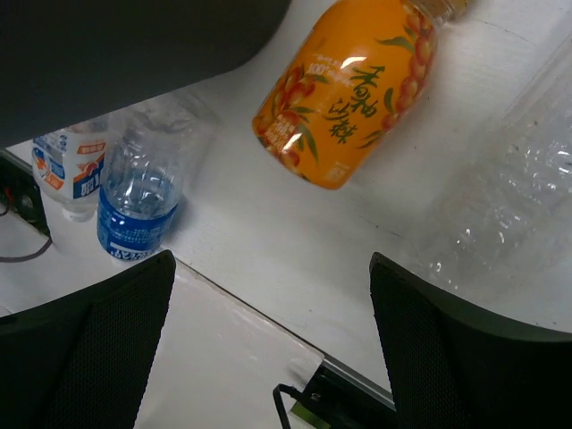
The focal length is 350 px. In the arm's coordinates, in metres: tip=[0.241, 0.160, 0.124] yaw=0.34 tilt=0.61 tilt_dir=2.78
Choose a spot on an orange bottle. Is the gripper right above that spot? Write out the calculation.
Orange bottle: pixel (349, 89)
Going straight down, the gripper lands at: (356, 171)
Offset right in the picture ≈ 0.012 m
Offset up in the picture ≈ 0.063 m
Picture right, in the arm's axes = (cos(yaw), sin(yaw)) = (cos(0.34), sin(0.34)) = (0.943, 0.333)
Picture up, in the arm's axes = (-sin(yaw), cos(yaw)) = (-0.333, 0.943)
Move = offset right × picture right + offset up × picture up = 0.012 × (0.943, 0.333) + 0.063 × (-0.333, 0.943) = (-0.010, 0.063) m
Goal = tip + move = (0.241, 0.160) + (-0.010, 0.063) = (0.231, 0.223) m
Distance to move = √((-0.010)² + 0.063²) = 0.064 m
Lined up (within 0.02 m)? 0.064 ≥ 0.02, so no
